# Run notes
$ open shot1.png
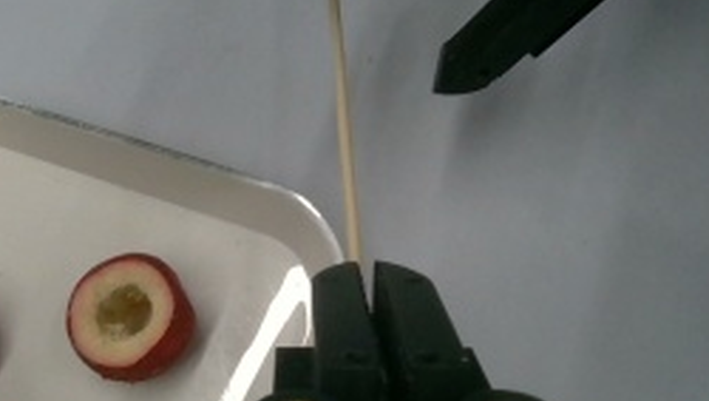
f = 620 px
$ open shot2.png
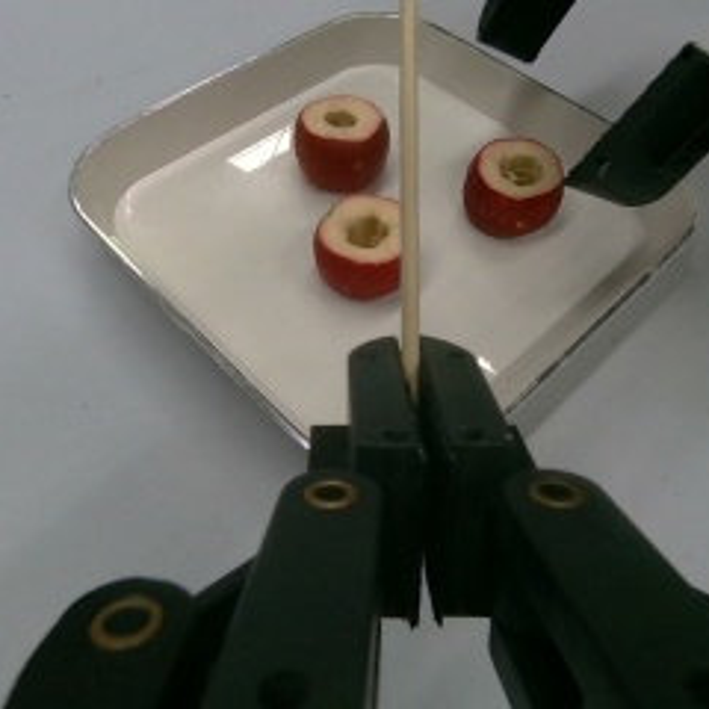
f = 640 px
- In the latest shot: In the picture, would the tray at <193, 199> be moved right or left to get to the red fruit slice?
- Right
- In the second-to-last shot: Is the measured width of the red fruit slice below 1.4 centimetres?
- No
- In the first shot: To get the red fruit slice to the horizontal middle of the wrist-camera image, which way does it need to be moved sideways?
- Right
